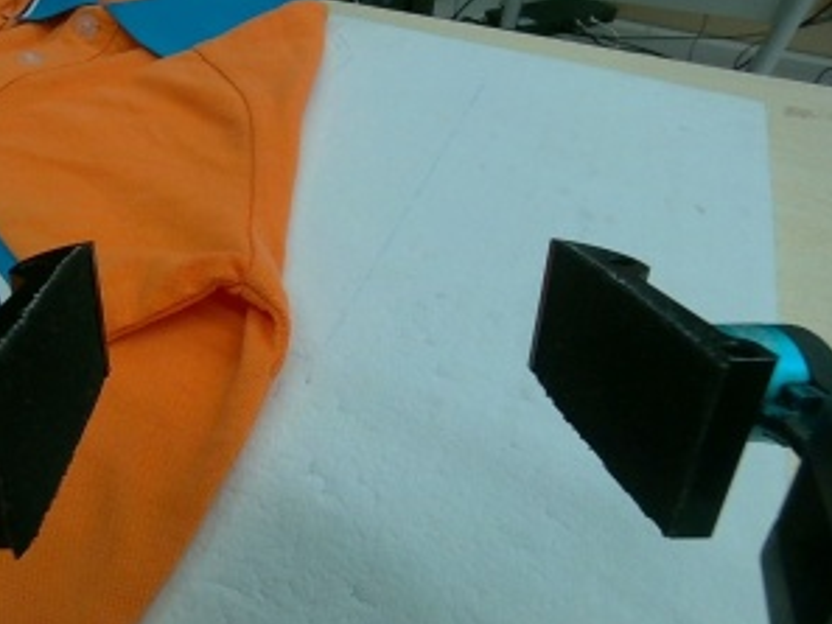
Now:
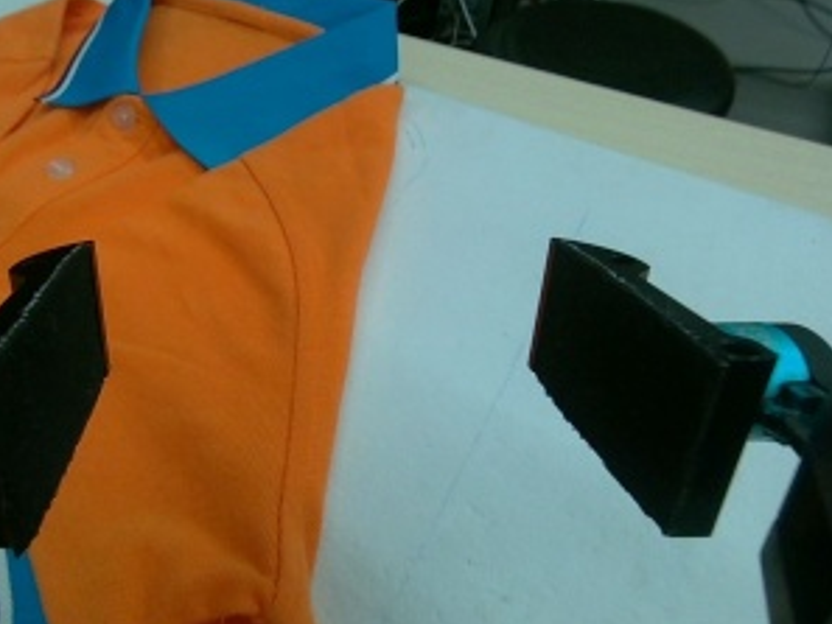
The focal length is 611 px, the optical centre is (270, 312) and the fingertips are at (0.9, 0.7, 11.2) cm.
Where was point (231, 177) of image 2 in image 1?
[185, 60]
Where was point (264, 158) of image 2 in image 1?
[214, 47]
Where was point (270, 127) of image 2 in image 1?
[218, 26]
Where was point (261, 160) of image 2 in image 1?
[211, 49]
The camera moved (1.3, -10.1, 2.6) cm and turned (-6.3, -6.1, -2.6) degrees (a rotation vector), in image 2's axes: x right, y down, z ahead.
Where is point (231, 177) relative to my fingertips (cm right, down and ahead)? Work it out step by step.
In image 1: (185, 60)
Lens distortion: small
Corrected for the turn = (185, 60) rotated by (6.3, 6.1, 2.6) degrees = (261, -23)
Shift in y = -23 − 177 = -200 px
Pixels from centre = -23 − 312 = -335 px
Depth = (focal length × move down − pixels from centre × move ahead) ÷ shift = (611 × (-10.1) − (-335) × 2.6) ÷ (-200) = (-6171.1 − (-871)) ÷ (-200) = -5300.1 ÷ (-200) = 26.5 cm
Right of the camera = (x − centre x) × depth ÷ focal length = (231 − 270) × 26.5 ÷ 611 = -1.7 cm
Down from the camera = (y − centre y) × depth ÷ focal length = (177 − 312) × 26.5 ÷ 611 = -5.9 cm
From the fingertips = (right, down, depth) − fingertips = (-1.7, -5.9, 26.5) − (0.9, 0.7, 11.2) = (-2.6, -6.6, 15.3) cm
Between the fingers? no
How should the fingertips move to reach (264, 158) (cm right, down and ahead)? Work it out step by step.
In image 1: (214, 47)
Lens distortion: small
Corrected for the turn = (214, 47) rotated by (6.3, 6.1, 2.6) degrees = (292, -37)
Shift in y = -37 − 158 = -195 px
Pixels from centre = -37 − 312 = -349 px
Depth = (focal length × move down − pixels from centre × move ahead) ÷ shift = (611 × (-10.1) − (-349) × 2.6) ÷ (-195) = (-6171.1 − (-907.4)) ÷ (-195) = -5263.7 ÷ (-195) = 27.0 cm
Right of the camera = (x − centre x) × depth ÷ focal length = (264 − 270) × 27.0 ÷ 611 = -0.3 cm
Down from the camera = (y − centre y) × depth ÷ focal length = (158 − 312) × 27.0 ÷ 611 = -6.8 cm
From the fingertips = (right, down, depth) − fingertips = (-0.3, -6.8, 27.0) − (0.9, 0.7, 11.2) = (-1.2, -7.5, 15.8) cm
Between the fingers? no
